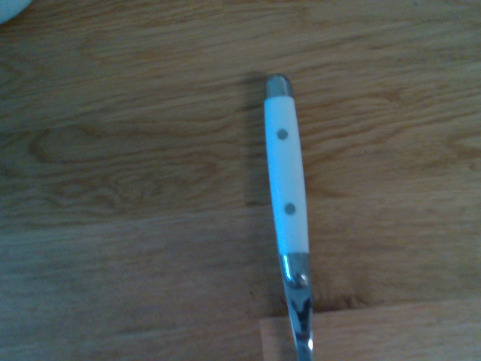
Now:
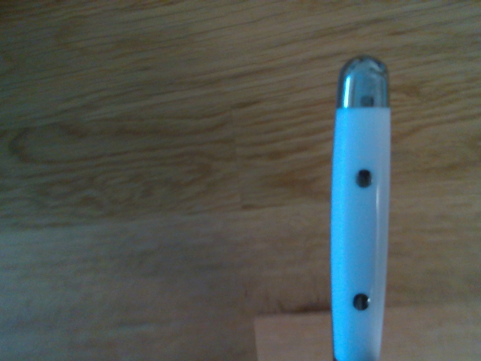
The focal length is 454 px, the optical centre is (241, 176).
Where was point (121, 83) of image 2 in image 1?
[134, 92]
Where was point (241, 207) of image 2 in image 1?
[245, 203]
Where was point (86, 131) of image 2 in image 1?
[101, 134]
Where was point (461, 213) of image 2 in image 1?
[444, 206]
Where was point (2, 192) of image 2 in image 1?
[18, 192]
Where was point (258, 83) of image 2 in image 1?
[259, 91]
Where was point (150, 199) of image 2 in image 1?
[160, 196]
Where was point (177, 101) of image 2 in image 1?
[186, 108]
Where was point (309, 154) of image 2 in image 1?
[306, 154]
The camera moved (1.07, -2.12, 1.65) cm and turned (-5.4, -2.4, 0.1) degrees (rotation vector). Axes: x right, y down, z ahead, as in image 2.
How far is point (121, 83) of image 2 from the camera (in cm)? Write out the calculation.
Same point in image 1: (134, 92)
Lens distortion: small
With the camera's turn undone = (134, 92) rotated by (5.4, 2.4, -0.1) degrees = (152, 48)
Parallax in y = 48 − 83 = -35 px
Pixels from centre = 48 − 176 = -128 px
Depth = (focal length × move down − pixels from centre × move ahead) / parallax = (454 × (-2.12) − (-128) × 1.65) / (-35) = (-962.48 − (-211.2)) / (-35) = -751.28 / (-35) = 21.5 cm
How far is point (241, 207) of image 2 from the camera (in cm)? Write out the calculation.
Same point in image 1: (245, 203)
Lens distortion: small
With the camera's turn undone = (245, 203) rotated by (5.4, 2.4, -0.1) degrees = (264, 160)
Parallax in y = 160 − 207 = -47 px
Pixels from centre = 160 − 176 = -16 px
Depth = (focal length × move down − pixels from centre × move ahead) / parallax = (454 × (-2.12) − (-16) × 1.65) / (-47) = (-962.48 − (-26.4)) / (-47) = -936.08 / (-47) = 19.9 cm
